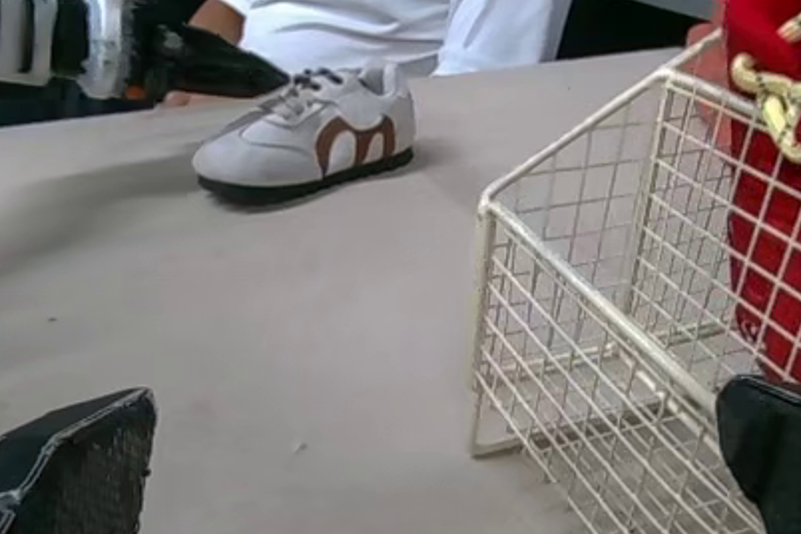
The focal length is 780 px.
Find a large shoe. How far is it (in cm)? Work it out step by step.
Location: (333, 128)
Endpoints: (196, 165), (410, 103)
Apparent size = √((410 − 196)² + (165 − 103)²) = 223 px
Physical size ≈ 14.4 cm
Distance = focal length × physical size ÷ apparent size = 780 × 14.4 ÷ 223 = 50.4 cm
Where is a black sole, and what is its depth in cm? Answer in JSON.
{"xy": [242, 194], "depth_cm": 48.5}
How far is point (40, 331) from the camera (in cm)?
37.2
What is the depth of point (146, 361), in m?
0.351
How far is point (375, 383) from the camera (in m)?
0.336
